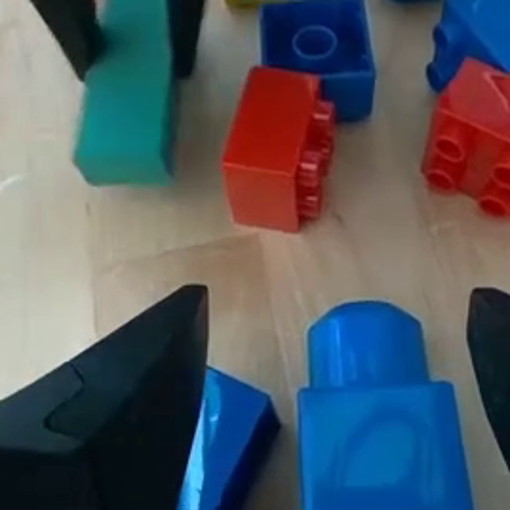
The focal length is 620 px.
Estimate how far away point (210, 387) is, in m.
0.125
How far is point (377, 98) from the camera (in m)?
0.195
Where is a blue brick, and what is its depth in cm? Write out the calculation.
Location: (368, 427)
Opposite edges: (297, 426), (459, 426)
Size in the image = 459 - 297 = 162 px
Real size ≈ 3.1 cm
Distance = focal length × real size / size in the image = 620 × 3.1 / 162 = 11.9 cm
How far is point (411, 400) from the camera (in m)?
0.121
